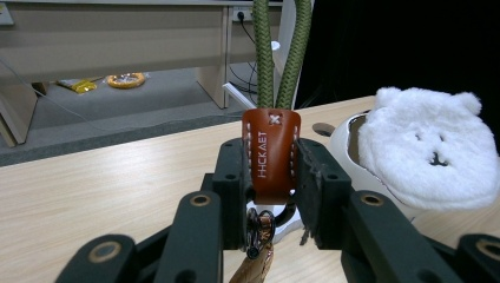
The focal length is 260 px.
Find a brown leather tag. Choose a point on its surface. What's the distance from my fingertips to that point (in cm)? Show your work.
Where the fingertips would meet: at (271, 158), depth ≈ 11.4 cm
Brown leather tag: at (271, 125), depth ≈ 10.3 cm
Ahead = object depth − fingertip depth = 10.3 − 11.4 = -1.1 cm
Right of the fingertips ≈ -0.1 cm
Down from the fingertips ≈ -1.4 cm
Total distance = √(ahead² + right² + down²) = √((-1.1)² + (-0.1)² + (-1.4)²) = 1.8 cm
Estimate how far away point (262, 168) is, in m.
0.100
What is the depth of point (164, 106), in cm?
177.8
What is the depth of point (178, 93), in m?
1.944
